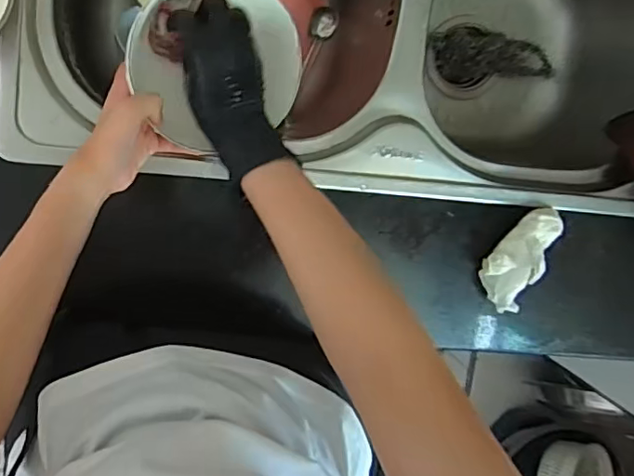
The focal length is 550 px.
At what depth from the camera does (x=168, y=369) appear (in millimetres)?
427

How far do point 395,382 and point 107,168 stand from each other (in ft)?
0.85

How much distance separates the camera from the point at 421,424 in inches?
13.37

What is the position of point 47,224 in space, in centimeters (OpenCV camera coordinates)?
(-20.4, -0.9, 38.7)

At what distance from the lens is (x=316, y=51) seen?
682mm

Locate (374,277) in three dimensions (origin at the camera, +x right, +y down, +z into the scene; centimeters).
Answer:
(3.4, 2.3, 38.4)

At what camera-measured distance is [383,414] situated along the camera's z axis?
356 mm

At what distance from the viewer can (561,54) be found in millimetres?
742

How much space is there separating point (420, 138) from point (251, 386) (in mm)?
290

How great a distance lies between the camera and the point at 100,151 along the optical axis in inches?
16.04

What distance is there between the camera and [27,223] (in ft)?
1.27

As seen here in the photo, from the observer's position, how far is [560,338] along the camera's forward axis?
667 mm

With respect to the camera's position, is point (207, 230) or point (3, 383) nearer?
point (3, 383)

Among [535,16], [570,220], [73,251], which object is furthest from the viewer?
[535,16]

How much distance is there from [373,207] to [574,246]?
0.22 meters

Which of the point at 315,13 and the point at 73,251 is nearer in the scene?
the point at 73,251

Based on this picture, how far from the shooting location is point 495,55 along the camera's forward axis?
0.74 m

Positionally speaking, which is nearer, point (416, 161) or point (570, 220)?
point (416, 161)

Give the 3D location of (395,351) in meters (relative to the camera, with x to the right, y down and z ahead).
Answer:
(0.043, 0.066, 0.362)

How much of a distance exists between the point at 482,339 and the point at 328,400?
0.781ft

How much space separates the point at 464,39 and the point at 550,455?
3.298 ft

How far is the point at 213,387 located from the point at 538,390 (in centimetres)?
109.9

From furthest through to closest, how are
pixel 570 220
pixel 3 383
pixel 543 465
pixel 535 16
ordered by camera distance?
pixel 543 465
pixel 535 16
pixel 570 220
pixel 3 383
